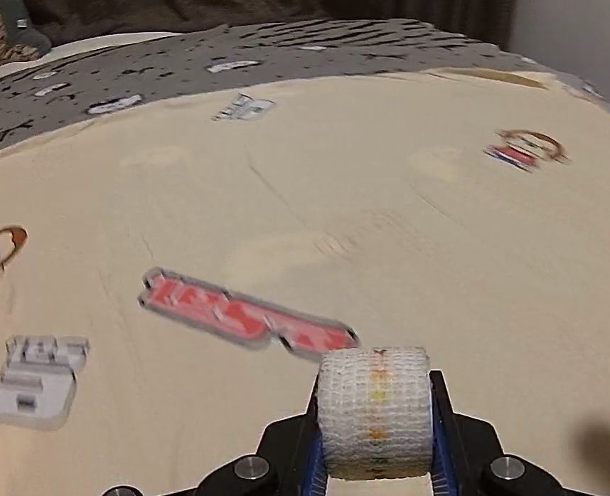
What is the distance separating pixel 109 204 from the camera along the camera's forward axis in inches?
14.88

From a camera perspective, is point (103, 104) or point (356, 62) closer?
point (103, 104)

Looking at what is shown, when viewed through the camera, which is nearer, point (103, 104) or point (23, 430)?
point (23, 430)

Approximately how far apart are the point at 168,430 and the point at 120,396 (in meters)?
0.037

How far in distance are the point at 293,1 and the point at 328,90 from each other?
3.518 feet

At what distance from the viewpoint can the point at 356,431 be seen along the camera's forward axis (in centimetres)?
9.2

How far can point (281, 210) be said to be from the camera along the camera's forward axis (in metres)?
0.349

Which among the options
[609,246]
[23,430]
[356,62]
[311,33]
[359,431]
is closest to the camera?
[359,431]

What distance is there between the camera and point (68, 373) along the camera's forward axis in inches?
8.78

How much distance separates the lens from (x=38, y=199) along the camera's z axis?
40.4cm

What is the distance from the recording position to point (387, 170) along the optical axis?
402mm

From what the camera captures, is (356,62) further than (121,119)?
Yes

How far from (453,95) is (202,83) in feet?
1.266

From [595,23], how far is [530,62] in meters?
0.901

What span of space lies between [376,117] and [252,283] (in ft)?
1.034

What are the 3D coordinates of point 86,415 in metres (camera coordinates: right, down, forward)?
(-0.120, 0.085, 0.201)

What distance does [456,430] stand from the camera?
0.081m

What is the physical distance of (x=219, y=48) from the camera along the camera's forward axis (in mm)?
878

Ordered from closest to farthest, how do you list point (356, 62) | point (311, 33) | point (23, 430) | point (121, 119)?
1. point (23, 430)
2. point (121, 119)
3. point (356, 62)
4. point (311, 33)

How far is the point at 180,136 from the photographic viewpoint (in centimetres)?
48.7

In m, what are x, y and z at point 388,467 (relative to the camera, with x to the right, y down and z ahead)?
(0.018, 0.051, 0.091)

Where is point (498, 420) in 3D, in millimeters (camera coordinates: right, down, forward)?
(94, 86, 190)

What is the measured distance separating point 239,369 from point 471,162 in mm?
317
